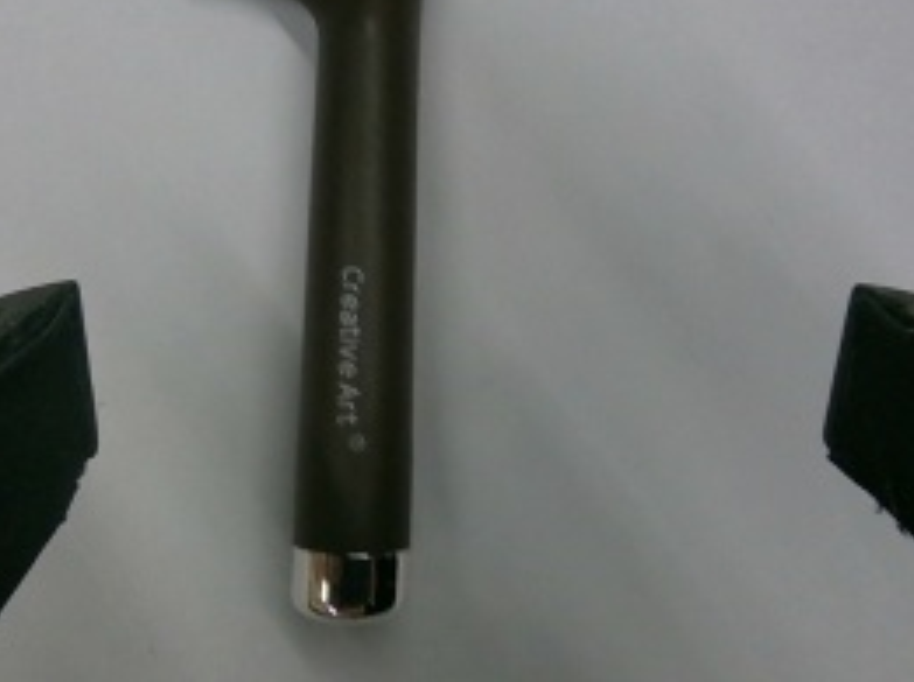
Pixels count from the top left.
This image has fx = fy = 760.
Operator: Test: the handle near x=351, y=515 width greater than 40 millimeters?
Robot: no
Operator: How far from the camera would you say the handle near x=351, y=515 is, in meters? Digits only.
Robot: 0.12
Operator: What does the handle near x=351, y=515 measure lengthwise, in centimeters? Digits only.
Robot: 9
